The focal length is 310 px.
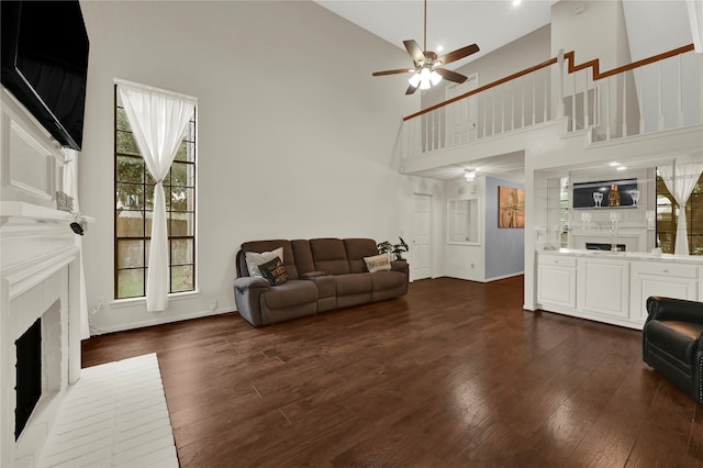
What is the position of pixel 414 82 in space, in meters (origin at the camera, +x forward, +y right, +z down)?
(3.50, 0.71, -1.70)

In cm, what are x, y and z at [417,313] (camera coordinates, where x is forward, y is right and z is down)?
(438, 94, 112)

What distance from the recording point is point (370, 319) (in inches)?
162

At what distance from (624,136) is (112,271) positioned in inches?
246

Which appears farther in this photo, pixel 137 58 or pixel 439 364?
pixel 137 58

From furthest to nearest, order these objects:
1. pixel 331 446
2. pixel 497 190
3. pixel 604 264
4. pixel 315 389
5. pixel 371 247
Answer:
1. pixel 497 190
2. pixel 371 247
3. pixel 604 264
4. pixel 315 389
5. pixel 331 446

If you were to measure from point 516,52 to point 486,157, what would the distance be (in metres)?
3.29

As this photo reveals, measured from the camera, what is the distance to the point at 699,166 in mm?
3689

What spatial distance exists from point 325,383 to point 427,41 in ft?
22.8

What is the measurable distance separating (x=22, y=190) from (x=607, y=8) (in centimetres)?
719

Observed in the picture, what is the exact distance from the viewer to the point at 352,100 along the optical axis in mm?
5879

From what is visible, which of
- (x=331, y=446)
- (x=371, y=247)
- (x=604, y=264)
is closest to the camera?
(x=331, y=446)

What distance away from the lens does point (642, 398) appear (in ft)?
7.25

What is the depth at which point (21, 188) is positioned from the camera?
1341 millimetres

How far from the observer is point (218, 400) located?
220cm

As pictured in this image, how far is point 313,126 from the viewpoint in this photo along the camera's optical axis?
532cm

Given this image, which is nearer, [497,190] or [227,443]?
[227,443]

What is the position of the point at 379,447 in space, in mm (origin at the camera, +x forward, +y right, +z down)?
(1718, 155, 1183)

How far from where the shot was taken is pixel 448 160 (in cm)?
569

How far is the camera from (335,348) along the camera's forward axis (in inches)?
123

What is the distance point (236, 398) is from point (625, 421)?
2553 mm

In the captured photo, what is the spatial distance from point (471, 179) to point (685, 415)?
4597mm

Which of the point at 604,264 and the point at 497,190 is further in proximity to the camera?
the point at 497,190
